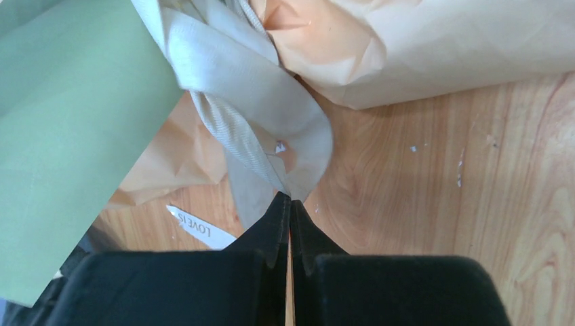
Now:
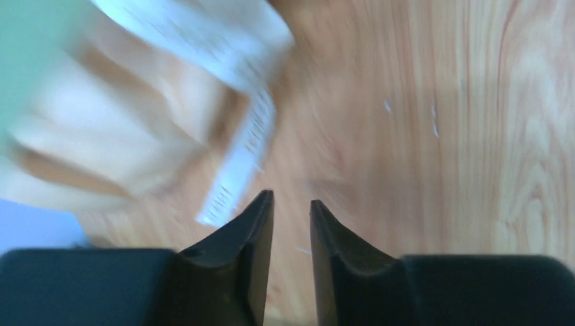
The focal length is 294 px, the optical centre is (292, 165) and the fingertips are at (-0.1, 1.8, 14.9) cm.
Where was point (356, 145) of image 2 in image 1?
[374, 177]
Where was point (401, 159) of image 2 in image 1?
[418, 202]
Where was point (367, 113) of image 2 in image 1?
[392, 151]
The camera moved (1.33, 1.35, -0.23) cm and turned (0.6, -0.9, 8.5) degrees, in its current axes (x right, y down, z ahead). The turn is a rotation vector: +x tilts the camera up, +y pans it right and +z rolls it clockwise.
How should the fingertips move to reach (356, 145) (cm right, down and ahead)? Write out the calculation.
Match in image 1: (374, 177)
Lens distortion: small
With the camera's turn undone = (374, 177) rotated by (-0.6, 0.9, -8.5) degrees = (380, 167)
Parallax in x = 380 - 356 = 24 px
Pixels from centre = 380 - 292 = 88 px
Depth = (focal length × move right - pixels from centre × move ahead) / parallax = (294 × 1.33 - 88 × (-0.23)) / 24 = (391.02 - (-20.24)) / 24 = 411.26 / 24 = 17.1 cm
Right of the camera = (x - centre x) × depth / focal length = (356 - 292) × 17.1 / 294 = 3.7 cm
Down from the camera = (y - centre y) × depth / focal length = (145 - 165) × 17.1 / 294 = -1.2 cm
From the fingertips = (right, down, depth) - fingertips = (3.7, -1.2, 17.1) - (-0.1, 1.8, 14.9) = (3.8, -3.0, 2.2) cm
Would the fingertips close on that exact spot? no
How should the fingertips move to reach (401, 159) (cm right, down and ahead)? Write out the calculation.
Match in image 1: (418, 202)
Lens distortion: small
With the camera's turn undone = (418, 202) rotated by (-0.6, 0.9, -8.5) degrees = (428, 186)
Parallax in x = 428 - 401 = 27 px
Pixels from centre = 428 - 292 = 136 px
Depth = (focal length × move right - pixels from centre × move ahead) / parallax = (294 × 1.33 - 136 × (-0.23)) / 27 = (391.02 - (-31.28)) / 27 = 422.3 / 27 = 15.6 cm
Right of the camera = (x - centre x) × depth / focal length = (401 - 292) × 15.6 / 294 = 5.8 cm
Down from the camera = (y - centre y) × depth / focal length = (159 - 165) × 15.6 / 294 = -0.3 cm
From the fingertips = (right, down, depth) - fingertips = (5.8, -0.3, 15.6) - (-0.1, 1.8, 14.9) = (5.9, -2.1, 0.7) cm
Would the fingertips close on that exact spot? no
